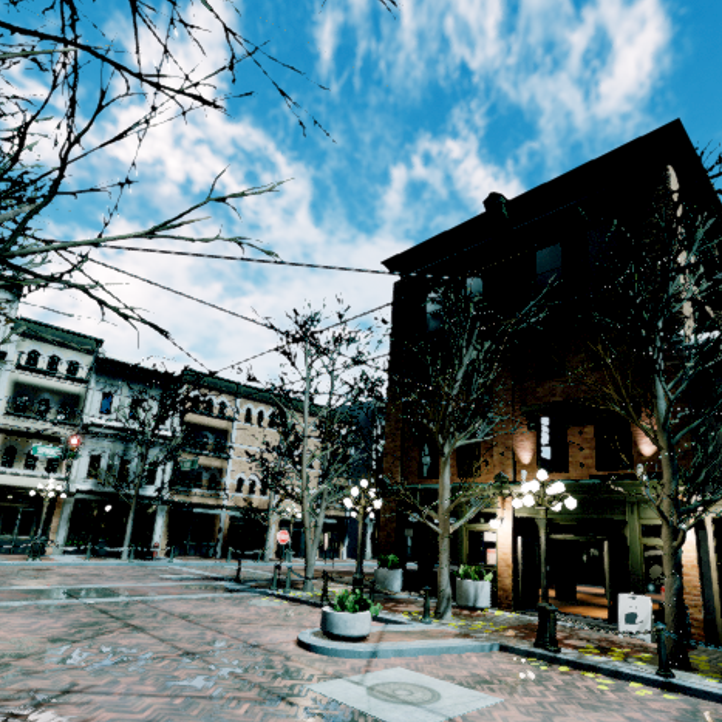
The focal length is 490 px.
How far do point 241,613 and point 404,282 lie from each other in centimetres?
1465

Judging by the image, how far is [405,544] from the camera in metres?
18.6

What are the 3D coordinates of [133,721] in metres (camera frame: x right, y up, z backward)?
(-2.57, -4.10, -5.27)

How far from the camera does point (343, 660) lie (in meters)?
8.29

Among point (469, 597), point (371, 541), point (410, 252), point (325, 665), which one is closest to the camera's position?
point (325, 665)

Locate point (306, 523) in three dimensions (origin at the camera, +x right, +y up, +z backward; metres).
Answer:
(-1.87, -5.77, -16.86)

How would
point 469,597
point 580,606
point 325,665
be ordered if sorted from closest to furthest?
point 325,665
point 469,597
point 580,606

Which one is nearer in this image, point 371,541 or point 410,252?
point 410,252

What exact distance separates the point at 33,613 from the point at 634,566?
14770mm

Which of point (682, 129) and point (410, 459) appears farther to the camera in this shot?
point (410, 459)

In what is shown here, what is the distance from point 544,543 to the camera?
10.3 metres

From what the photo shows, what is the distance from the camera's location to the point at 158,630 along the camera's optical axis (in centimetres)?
995

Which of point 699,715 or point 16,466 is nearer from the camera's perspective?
point 699,715

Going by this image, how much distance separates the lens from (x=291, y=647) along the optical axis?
29.8 ft

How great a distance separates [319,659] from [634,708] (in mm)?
5021

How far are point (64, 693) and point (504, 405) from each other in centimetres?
1374

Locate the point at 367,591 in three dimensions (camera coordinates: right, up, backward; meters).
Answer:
(0.26, -8.75, -17.79)

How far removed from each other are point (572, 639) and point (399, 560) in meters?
8.10

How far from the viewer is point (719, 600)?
10943 millimetres

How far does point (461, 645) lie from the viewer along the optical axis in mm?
9362

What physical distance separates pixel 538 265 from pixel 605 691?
532 inches

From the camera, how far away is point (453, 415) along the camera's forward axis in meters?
12.6

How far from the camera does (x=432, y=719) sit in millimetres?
5698
